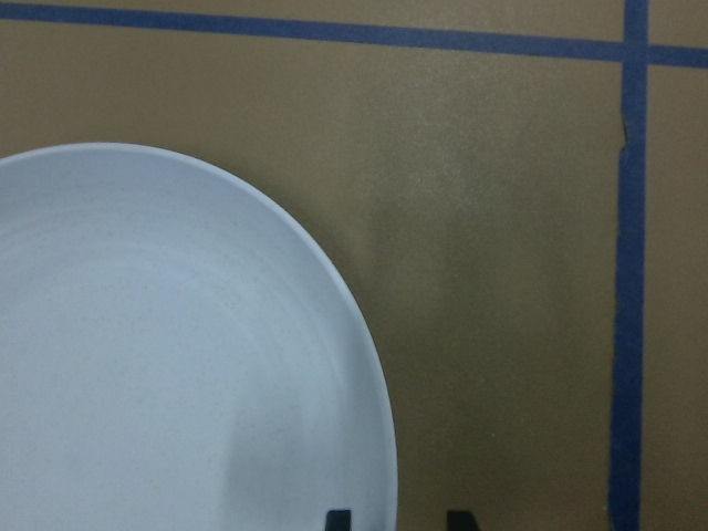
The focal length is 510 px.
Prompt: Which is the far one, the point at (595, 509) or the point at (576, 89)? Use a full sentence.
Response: Of the point at (595, 509) and the point at (576, 89), the one sitting further away is the point at (576, 89).

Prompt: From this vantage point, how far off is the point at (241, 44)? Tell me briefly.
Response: The camera depth at the point at (241, 44) is 23.3 centimeters.

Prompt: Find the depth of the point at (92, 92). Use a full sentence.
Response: The camera is separated from the point at (92, 92) by 23.4 centimeters.

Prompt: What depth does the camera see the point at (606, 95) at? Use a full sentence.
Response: From where the picture was taken, the point at (606, 95) is about 20.8 centimeters away.

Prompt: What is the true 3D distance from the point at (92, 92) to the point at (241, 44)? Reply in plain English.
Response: Straight-line distance, the point at (92, 92) to the point at (241, 44): 7.2 centimeters.

